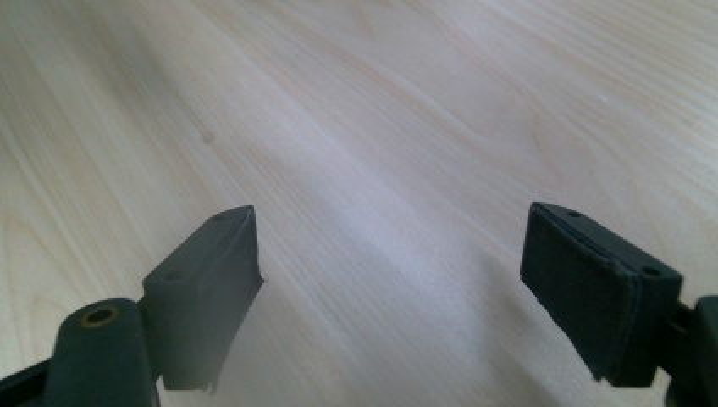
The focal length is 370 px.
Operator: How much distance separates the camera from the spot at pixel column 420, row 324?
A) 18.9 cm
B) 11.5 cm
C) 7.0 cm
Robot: B)
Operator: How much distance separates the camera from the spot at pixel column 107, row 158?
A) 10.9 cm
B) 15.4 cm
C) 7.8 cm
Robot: B)
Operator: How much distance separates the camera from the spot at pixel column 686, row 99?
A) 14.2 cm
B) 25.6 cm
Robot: A)
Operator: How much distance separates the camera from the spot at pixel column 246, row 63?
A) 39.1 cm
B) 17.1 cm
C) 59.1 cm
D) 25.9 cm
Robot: B)
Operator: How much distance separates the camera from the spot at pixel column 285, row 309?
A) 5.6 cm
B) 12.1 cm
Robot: B)
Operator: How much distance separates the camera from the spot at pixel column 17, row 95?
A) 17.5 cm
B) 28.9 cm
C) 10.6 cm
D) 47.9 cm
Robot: A)
